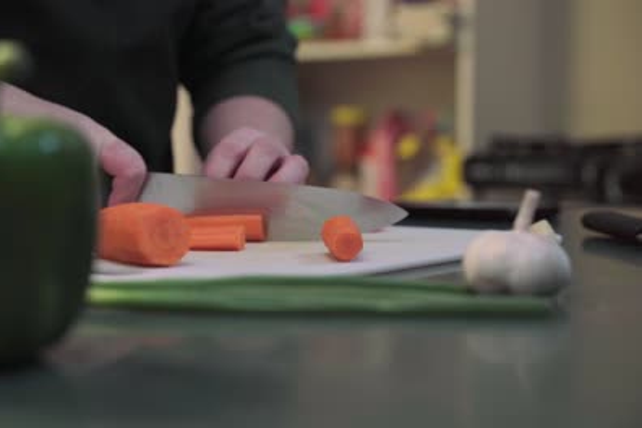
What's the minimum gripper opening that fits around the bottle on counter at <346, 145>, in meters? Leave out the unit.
0.06

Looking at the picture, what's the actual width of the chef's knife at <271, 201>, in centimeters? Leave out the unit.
4

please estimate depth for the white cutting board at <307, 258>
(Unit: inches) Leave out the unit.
47

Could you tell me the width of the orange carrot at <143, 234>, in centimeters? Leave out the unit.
4

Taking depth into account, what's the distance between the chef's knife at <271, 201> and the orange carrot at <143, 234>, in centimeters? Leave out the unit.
25

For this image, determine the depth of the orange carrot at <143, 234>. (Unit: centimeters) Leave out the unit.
110

